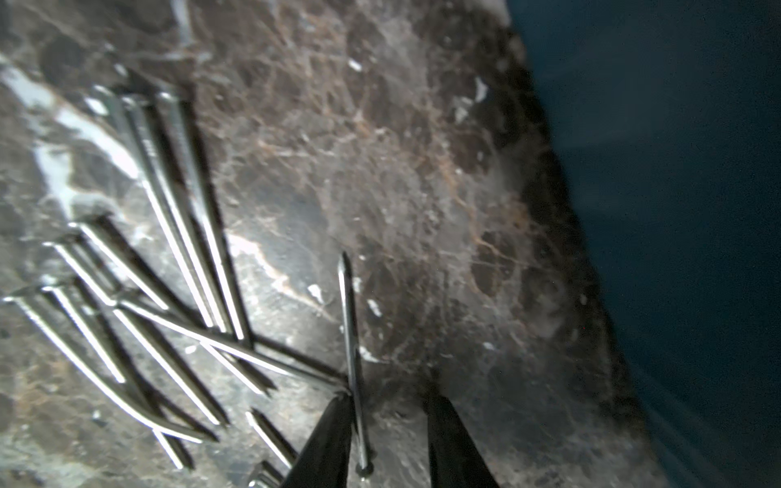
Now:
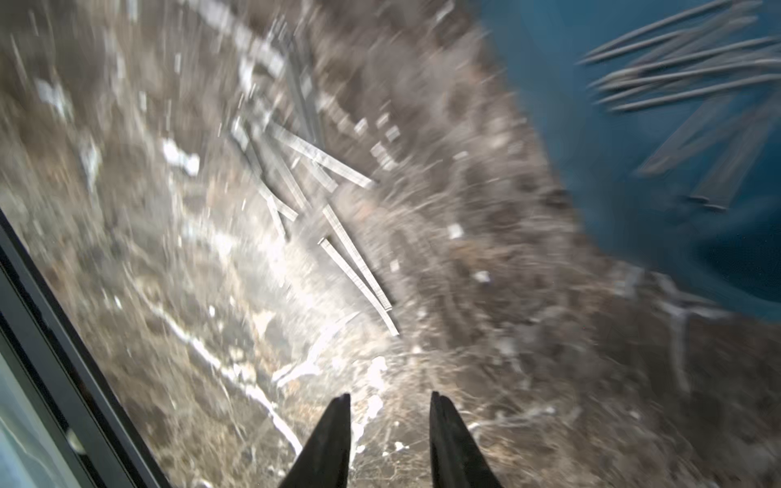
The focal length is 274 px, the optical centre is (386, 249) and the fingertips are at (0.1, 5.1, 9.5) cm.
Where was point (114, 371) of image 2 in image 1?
out of view
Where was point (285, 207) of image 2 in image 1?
[175, 426]
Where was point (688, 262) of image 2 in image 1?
out of view
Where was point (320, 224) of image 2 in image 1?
[248, 443]
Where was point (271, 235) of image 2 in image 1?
[159, 460]
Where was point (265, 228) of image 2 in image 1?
[145, 451]
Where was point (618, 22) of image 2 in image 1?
out of view
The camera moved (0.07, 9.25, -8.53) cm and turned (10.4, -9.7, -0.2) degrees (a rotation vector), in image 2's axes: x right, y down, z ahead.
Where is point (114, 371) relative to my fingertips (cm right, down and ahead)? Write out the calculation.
In image 1: out of view, so can't triangulate
Estimated depth ≈ 19.4 cm
Right of the camera ≈ -19.4 cm
Down from the camera ≈ 8.1 cm
From the fingertips = (right, down, depth) - fingertips = (-19.4, 8.1, 19.4) - (0.1, 5.1, 9.5) = (-19.5, 3.0, 9.9) cm
Between the fingers? no
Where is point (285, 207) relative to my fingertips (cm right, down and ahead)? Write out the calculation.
In image 1: (175, 426)
Lens distortion: small
Corrected for the turn = (175, 426) rotated by (-10.4, 9.7, 0.2) degrees = (218, 479)
Disparity in y = 479 - 207 = 272 px
Pixels from centre = 479 - 249 = 230 px
Depth = (focal length · move down - pixels from centre · move ahead) / disparity = (274 · 9.25 - 230 · (-8.53)) / 272 = (2534.5 - (-1961.9)) / 272 = 4496.4 / 272 = 16.5 cm
Right of the camera = (x - centre x) · depth / focal length = (285 - 386) · 16.5 / 274 = -6.1 cm
Down from the camera = (y - centre y) · depth / focal length = (207 - 249) · 16.5 / 274 = -2.5 cm
From the fingertips = (right, down, depth) - fingertips = (-6.1, -2.5, 16.5) - (0.1, 5.1, 9.5) = (-6.2, -7.6, 7.0) cm
Between the fingers? no
